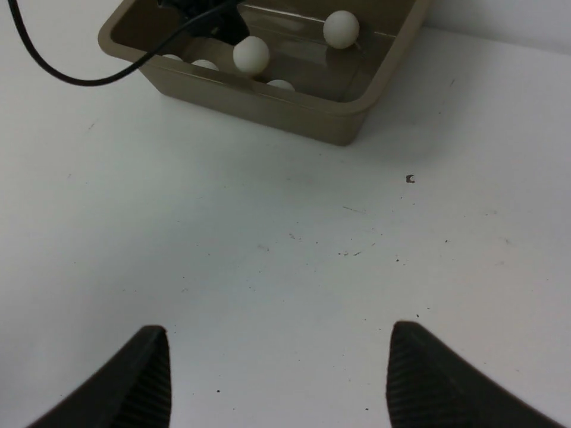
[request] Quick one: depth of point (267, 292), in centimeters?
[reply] 48.1
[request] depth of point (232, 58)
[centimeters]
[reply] 64.0
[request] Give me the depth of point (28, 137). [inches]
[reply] 24.3
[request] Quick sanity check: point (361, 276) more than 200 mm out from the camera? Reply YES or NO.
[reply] YES
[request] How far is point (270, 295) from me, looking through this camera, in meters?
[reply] 0.479
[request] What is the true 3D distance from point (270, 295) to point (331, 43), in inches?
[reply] 12.1
